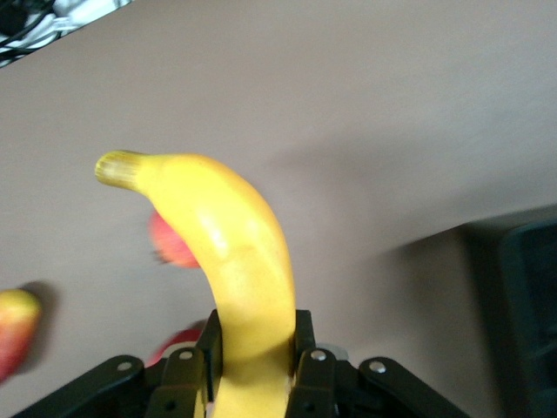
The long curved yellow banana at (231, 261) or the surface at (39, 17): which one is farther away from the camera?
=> the surface at (39, 17)
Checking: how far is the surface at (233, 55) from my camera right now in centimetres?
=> 33.1 centimeters
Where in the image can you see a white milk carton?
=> I'd need a view that shows the white milk carton, and this one doesn't.
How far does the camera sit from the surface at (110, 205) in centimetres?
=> 35.8 centimeters
